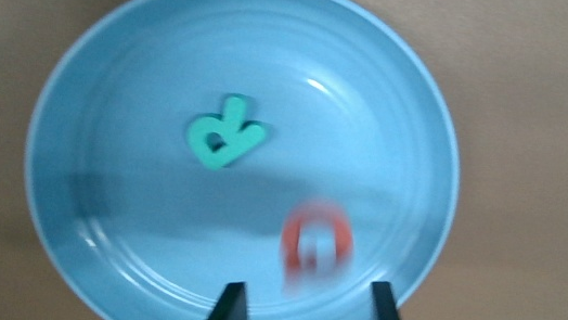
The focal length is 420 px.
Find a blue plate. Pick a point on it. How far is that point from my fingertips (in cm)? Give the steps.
Where the fingertips would meet: pixel (308, 301), depth: about 16.4 cm
Blue plate: pixel (146, 228), depth: about 21.5 cm
Ahead = object depth - fingertip depth = 21.5 - 16.4 = 5.1 cm
Right of the fingertips: about -8.7 cm
Down from the fingertips: about -1.9 cm
Distance = sqrt(ahead^2 + right^2 + down^2) = sqrt(5.1^2 + (-8.7)^2 + (-1.9)^2) = 10.3 cm
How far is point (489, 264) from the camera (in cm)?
25.5
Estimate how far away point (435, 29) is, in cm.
20.7
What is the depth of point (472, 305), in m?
0.264
